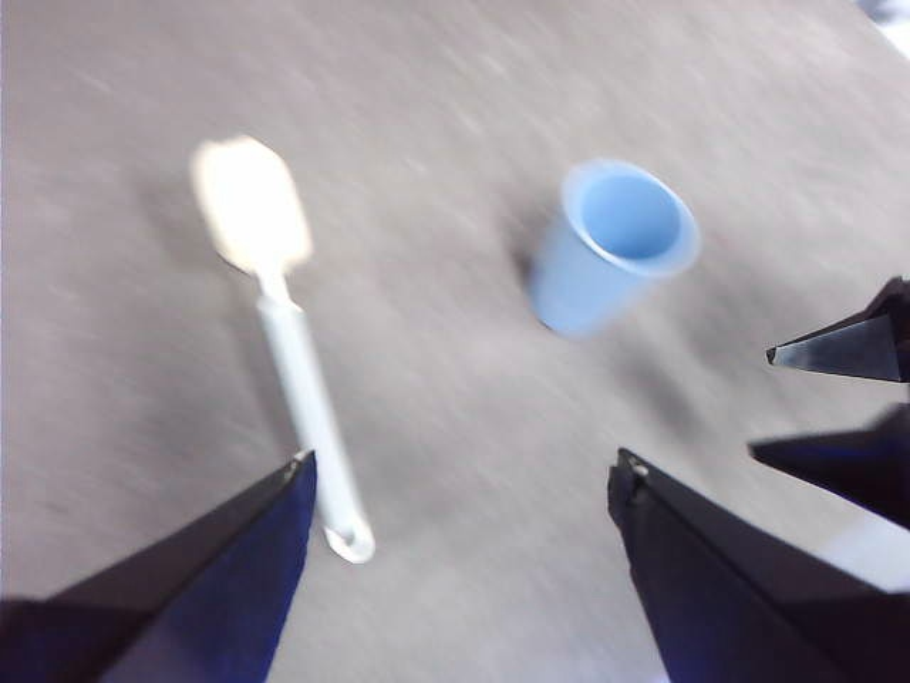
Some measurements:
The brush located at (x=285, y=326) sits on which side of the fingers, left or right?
left
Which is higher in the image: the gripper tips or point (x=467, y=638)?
the gripper tips
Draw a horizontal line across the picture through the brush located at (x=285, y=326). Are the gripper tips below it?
yes
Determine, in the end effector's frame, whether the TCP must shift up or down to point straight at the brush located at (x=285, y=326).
down
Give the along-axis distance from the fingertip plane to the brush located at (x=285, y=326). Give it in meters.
0.265 m
